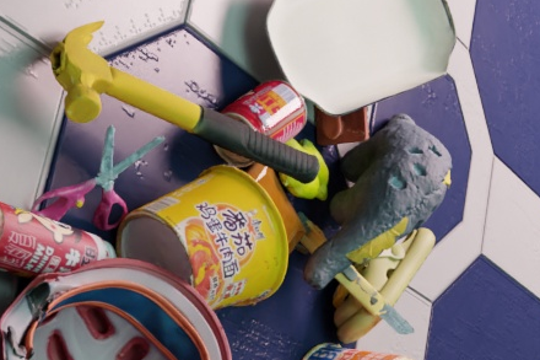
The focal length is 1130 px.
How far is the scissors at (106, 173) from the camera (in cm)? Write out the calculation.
Opposite edges: (33, 209), (163, 136)
Actual size across the line of sight: about 13.2 cm
Size in pixels = sqrt((163 - 33)^2 + (209 - 136)^2) = 149 px
Depth = focal length * actual size / size in pixels = 1130 * 13.2 / 149 = 100.1 cm
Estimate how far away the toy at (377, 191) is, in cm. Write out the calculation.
Opposite edges: (305, 269), (449, 153)
Actual size across the line of sight: about 21.6 cm
Size in pixels = sqrt((449 - 305)^2 + (269 - 153)^2) = 185 px
Depth = focal length * actual size / size in pixels = 1130 * 21.6 / 185 = 131.9 cm
